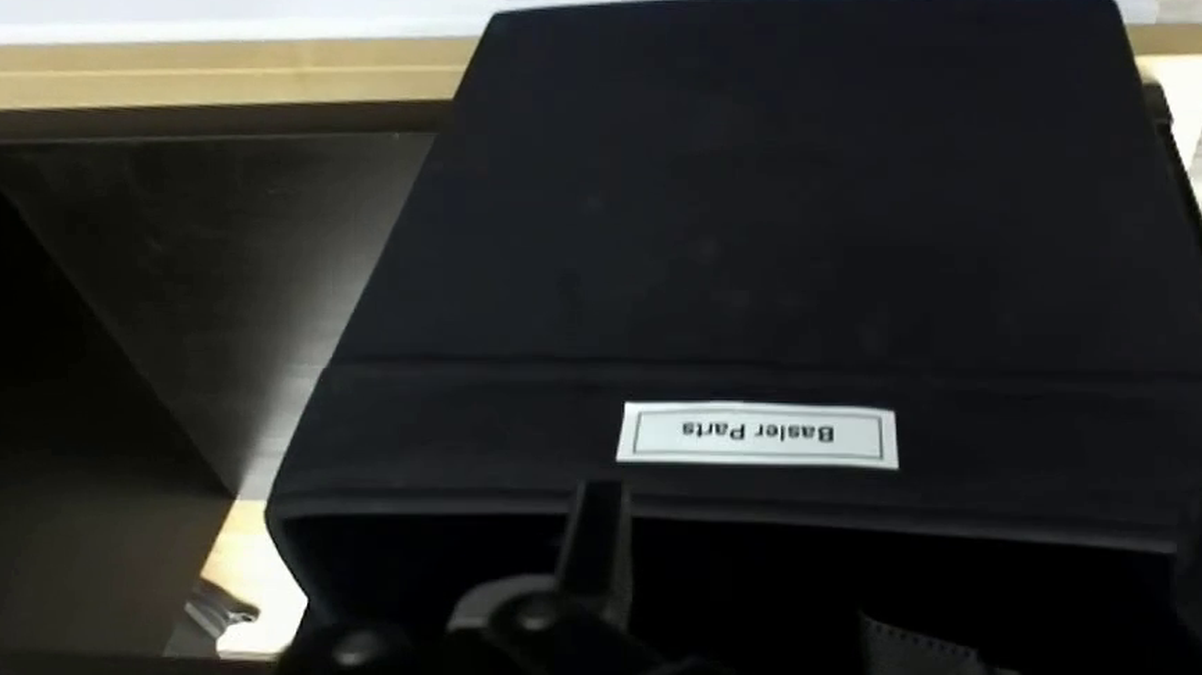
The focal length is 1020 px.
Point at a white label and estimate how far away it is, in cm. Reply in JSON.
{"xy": [756, 435], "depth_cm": 32.7}
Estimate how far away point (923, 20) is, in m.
0.51
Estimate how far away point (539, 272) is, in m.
0.39
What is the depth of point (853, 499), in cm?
31.0
